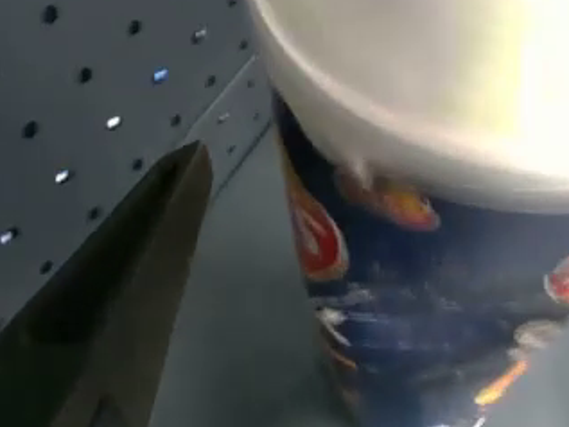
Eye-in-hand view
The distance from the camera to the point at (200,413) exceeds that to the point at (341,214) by 16 cm.
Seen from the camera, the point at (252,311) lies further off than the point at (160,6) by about 5 cm.
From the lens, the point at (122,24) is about 20 cm away.
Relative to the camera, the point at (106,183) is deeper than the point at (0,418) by 15 cm.
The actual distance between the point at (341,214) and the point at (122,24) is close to 15 cm.
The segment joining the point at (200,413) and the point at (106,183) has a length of 10 cm.
